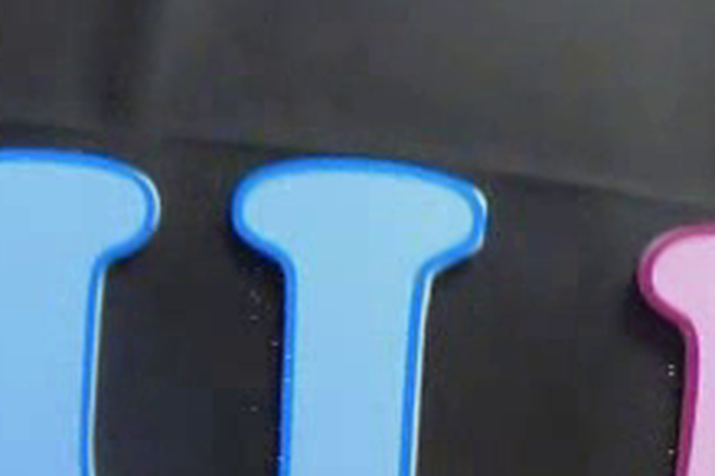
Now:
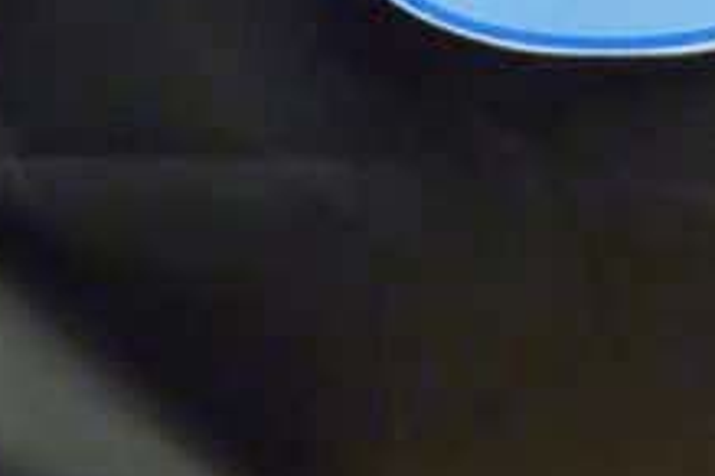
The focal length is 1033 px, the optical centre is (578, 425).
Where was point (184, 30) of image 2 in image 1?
out of view
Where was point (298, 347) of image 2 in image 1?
out of view
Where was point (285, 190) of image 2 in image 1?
out of view
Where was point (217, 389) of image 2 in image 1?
out of view
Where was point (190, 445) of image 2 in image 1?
out of view
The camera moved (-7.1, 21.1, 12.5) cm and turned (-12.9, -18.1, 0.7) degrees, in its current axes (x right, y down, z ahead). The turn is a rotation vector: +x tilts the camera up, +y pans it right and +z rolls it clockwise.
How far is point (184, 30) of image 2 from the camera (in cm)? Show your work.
Same point in image 1: out of view, so can't triangulate
Depth by eye ≈ 47.2 cm
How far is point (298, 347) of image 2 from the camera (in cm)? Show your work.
Same point in image 1: out of view, so can't triangulate
Depth by eye ≈ 55.5 cm
